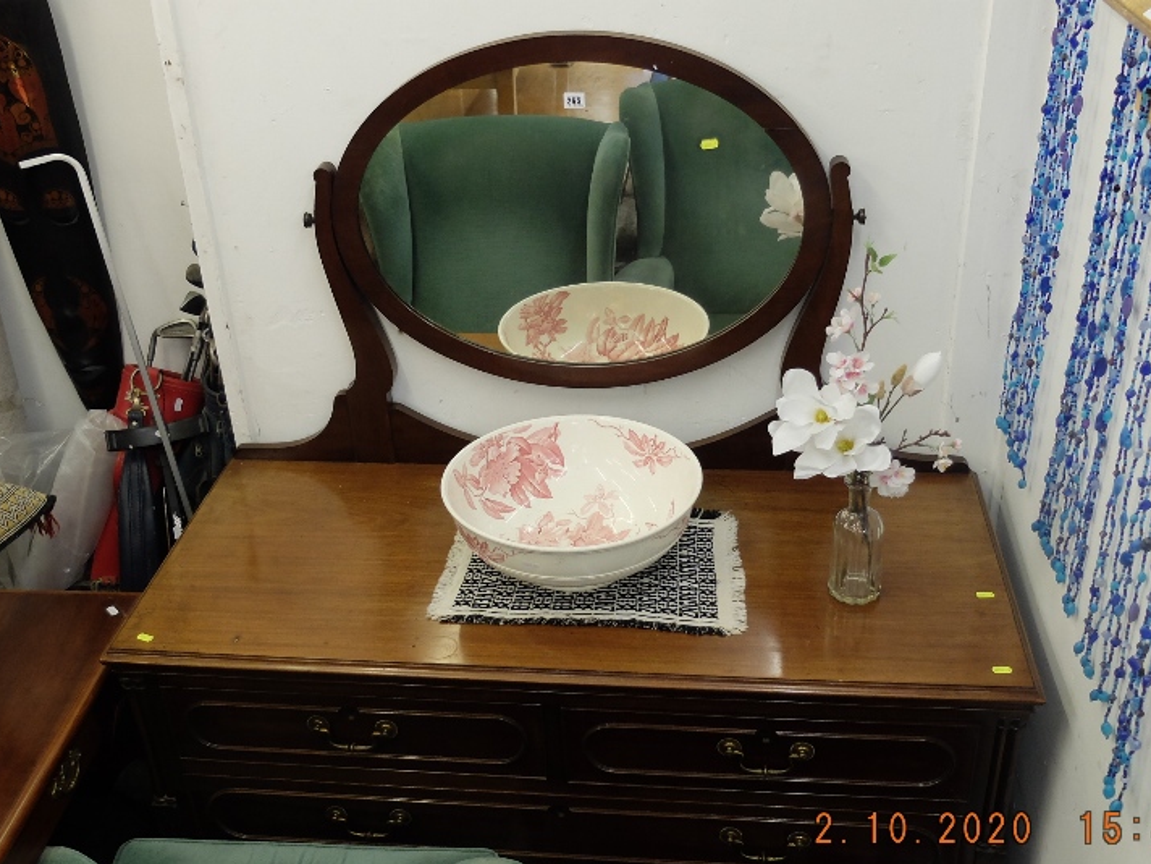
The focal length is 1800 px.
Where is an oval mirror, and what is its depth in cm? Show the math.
Pixel: (581, 209)
Edges: (333, 204), (828, 214)
Size in the image = sqrt((828 - 333)^2 + (214 - 204)^2) = 495 px
Physical size: about 69.3 cm
Distance from the camera = focal length * physical size / size in the image = 1800 * 69.3 / 495 = 252.0 cm
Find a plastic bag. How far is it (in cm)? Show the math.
Pixel: (62, 479)
Edges: (36, 588), (88, 411)
Size in the image = sqrt((88 - 36)^2 + (588 - 411)^2) = 184 px
Physical size: about 30.8 cm
Distance from the camera = focal length * physical size / size in the image = 1800 * 30.8 / 184 = 301.3 cm
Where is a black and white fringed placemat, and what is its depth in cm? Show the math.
Pixel: (626, 601)
Edges: (429, 604), (742, 581)
Size in the image = sqrt((742 - 429)^2 + (604 - 581)^2) = 314 px
Physical size: about 42.6 cm
Distance from the camera = focal length * physical size / size in the image = 1800 * 42.6 / 314 = 244.2 cm
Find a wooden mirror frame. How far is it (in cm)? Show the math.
Pixel: (364, 296)
Edges: (238, 447), (864, 214)
Size in the image = sqrt((864 - 238)^2 + (447 - 214)^2) = 668 px
Physical size: about 96.1 cm
Distance from the camera = focal length * physical size / size in the image = 1800 * 96.1 / 668 = 259.0 cm
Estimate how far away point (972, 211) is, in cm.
245.0
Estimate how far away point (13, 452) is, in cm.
305.1
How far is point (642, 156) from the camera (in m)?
2.465
